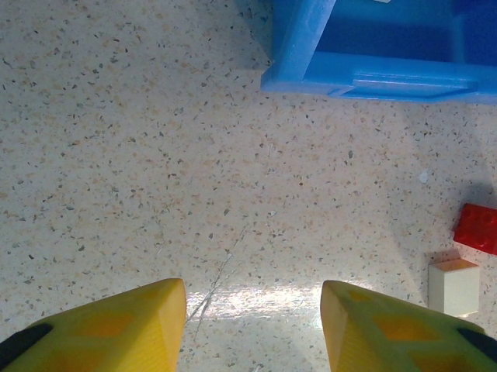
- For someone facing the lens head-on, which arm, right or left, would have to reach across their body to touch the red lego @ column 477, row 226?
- Right.
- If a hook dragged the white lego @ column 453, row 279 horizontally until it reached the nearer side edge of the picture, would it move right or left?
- Right.
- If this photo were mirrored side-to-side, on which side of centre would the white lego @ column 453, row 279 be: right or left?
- Left.
